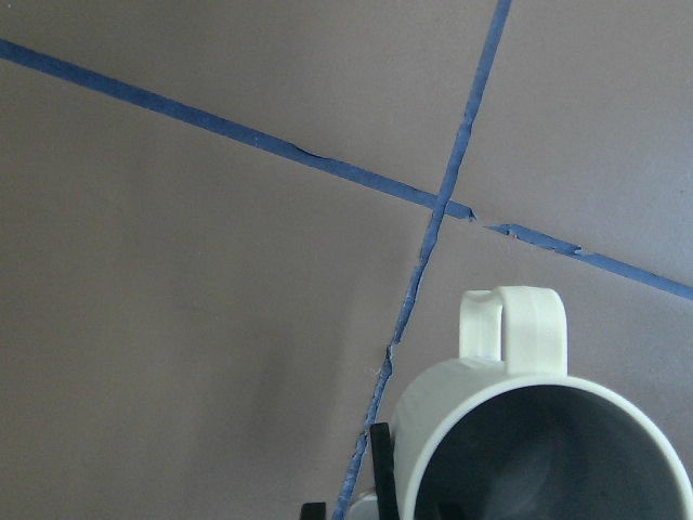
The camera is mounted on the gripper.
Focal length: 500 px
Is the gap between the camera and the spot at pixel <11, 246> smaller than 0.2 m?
no
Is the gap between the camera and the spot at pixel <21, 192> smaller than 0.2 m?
no
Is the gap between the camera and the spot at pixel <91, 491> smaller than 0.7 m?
yes
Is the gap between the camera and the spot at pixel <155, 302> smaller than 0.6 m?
yes
